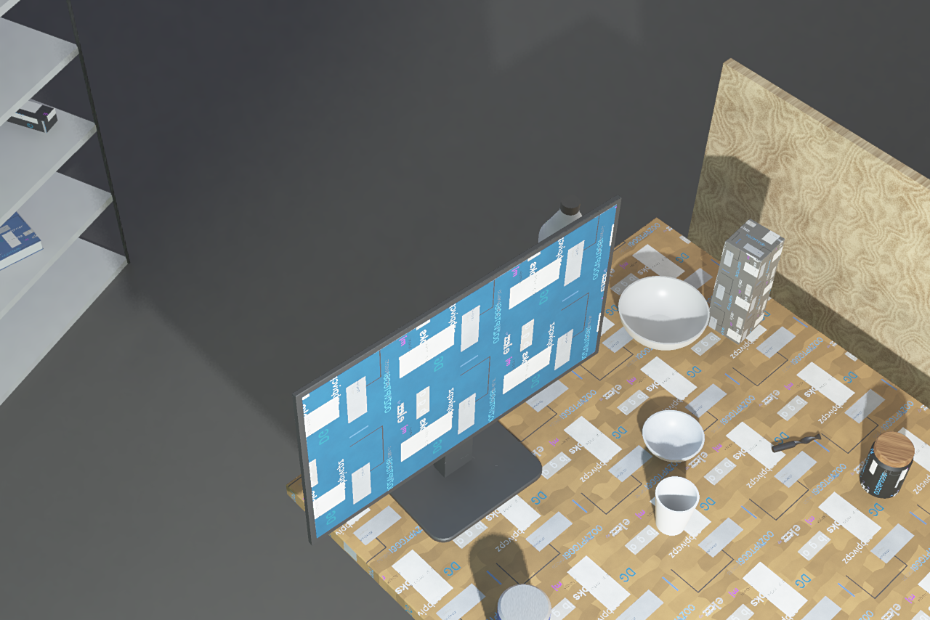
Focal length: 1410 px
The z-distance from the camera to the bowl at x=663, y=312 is 2.4 m.
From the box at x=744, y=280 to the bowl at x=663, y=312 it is 0.2 m.
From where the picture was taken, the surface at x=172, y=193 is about 3.6 m away.
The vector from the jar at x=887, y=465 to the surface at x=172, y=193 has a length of 2.1 m.
